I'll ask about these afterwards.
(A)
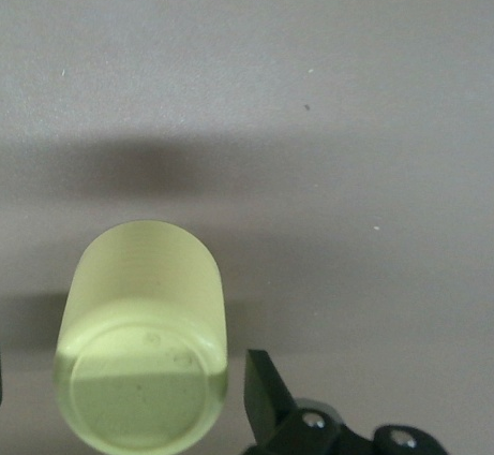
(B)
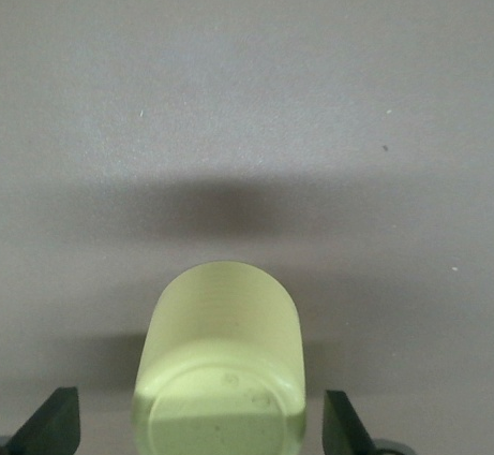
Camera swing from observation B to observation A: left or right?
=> right
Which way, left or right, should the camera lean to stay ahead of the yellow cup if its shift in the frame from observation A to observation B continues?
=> right
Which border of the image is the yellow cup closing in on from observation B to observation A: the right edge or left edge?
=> left edge
